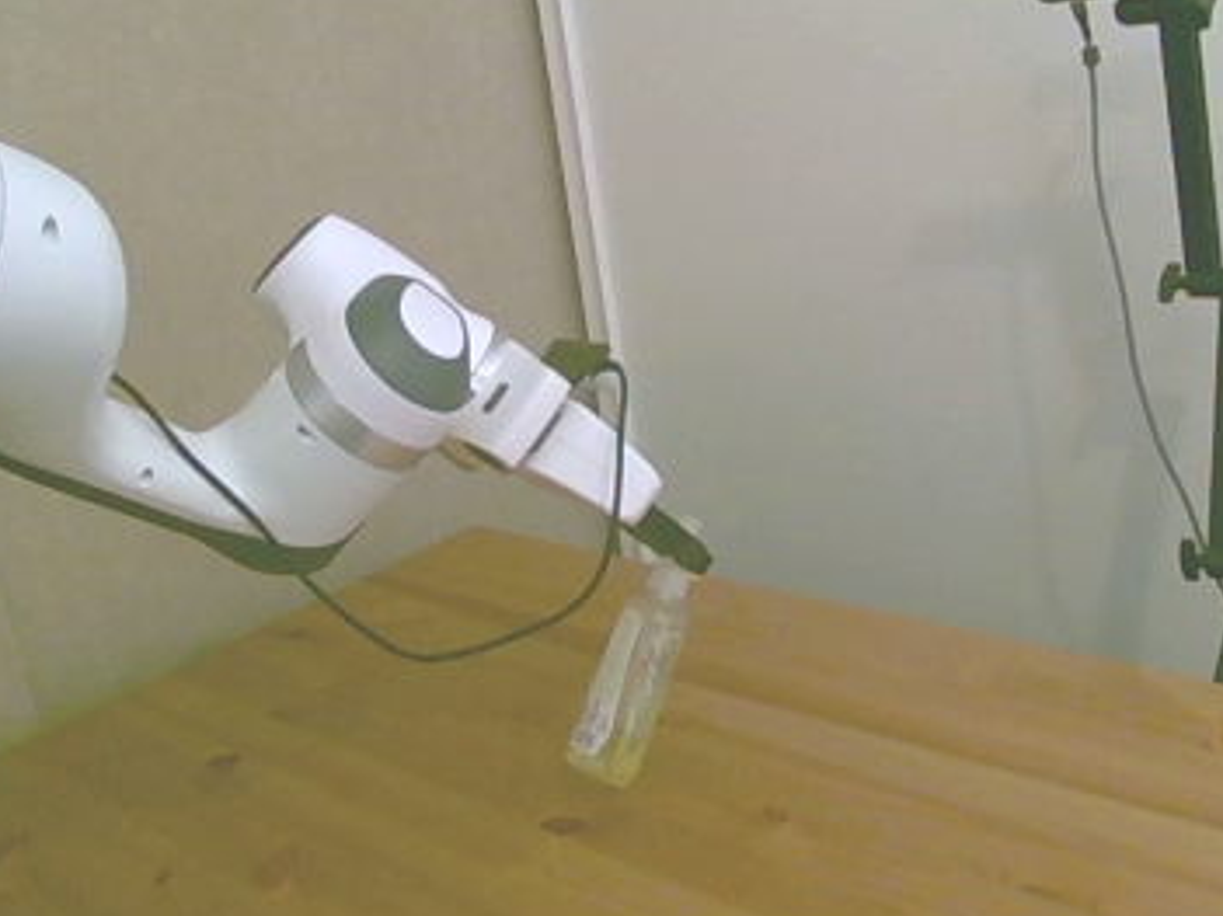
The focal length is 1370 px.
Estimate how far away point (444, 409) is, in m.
0.752
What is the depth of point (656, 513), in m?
0.920
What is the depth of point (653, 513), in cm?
91.8
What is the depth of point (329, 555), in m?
0.793
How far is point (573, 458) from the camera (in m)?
0.815
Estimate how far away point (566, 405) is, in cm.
82.7
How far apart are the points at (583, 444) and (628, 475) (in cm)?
3.4
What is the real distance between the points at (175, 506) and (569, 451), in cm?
22.3
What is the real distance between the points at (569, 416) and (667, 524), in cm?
14.2
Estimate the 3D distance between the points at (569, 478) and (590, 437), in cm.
2.8
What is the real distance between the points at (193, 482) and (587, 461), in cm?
22.3
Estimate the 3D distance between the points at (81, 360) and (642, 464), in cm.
34.1
